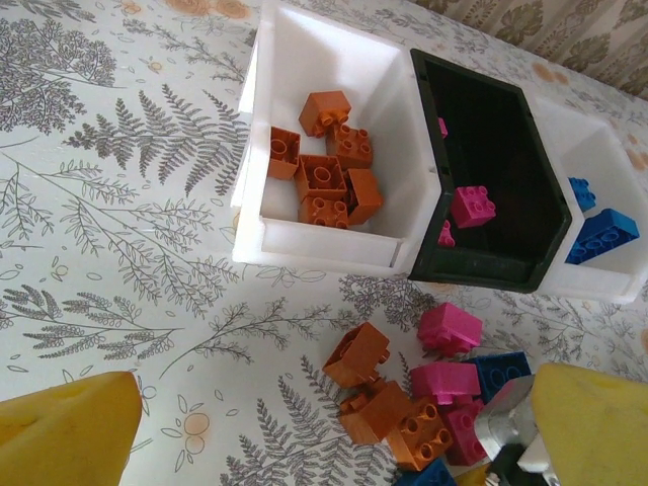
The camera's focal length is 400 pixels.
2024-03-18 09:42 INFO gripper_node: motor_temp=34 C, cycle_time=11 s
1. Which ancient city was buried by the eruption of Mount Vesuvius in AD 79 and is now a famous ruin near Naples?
Pompeii
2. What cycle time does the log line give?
11 s
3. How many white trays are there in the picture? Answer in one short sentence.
There are two white trays.
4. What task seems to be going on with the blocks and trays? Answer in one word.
Sorting
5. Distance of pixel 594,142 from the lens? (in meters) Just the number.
0.400
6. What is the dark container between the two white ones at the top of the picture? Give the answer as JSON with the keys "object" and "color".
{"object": "tray", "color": "black"}
